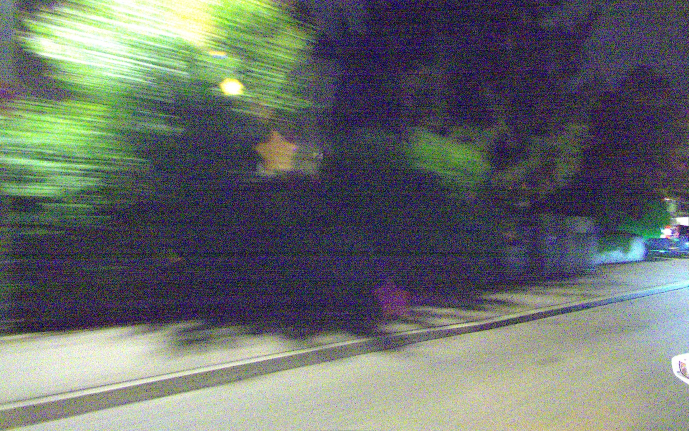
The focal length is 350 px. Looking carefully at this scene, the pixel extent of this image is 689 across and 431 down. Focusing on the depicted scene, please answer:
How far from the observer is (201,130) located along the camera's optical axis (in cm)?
491

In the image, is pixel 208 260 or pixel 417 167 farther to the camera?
pixel 417 167

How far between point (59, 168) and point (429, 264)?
20.8 ft

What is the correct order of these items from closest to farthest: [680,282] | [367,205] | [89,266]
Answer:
[89,266]
[367,205]
[680,282]

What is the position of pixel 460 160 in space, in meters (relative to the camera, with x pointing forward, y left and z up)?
(7.43, -2.38, 1.17)

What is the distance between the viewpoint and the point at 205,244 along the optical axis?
5.14 m

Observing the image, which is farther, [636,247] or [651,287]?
[636,247]

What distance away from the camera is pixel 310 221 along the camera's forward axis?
605cm

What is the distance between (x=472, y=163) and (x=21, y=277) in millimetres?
7631

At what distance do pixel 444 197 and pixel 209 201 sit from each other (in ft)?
15.2

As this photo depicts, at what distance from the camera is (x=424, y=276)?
24.4ft

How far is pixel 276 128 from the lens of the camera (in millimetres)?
5304

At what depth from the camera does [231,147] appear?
5.10 m

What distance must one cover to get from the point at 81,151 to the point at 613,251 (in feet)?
53.2

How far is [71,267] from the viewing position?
4436 millimetres

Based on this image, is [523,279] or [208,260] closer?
[208,260]

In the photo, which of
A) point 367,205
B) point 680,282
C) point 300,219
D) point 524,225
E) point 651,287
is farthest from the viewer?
point 524,225

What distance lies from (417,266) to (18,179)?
6.26 metres

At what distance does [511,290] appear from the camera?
7113mm

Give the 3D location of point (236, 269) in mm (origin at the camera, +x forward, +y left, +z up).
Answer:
(5437, 1699, -757)

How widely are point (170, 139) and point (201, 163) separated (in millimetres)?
490

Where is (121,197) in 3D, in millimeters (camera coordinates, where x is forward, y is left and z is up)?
(4594, 2939, 261)

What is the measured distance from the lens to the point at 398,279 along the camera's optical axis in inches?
278
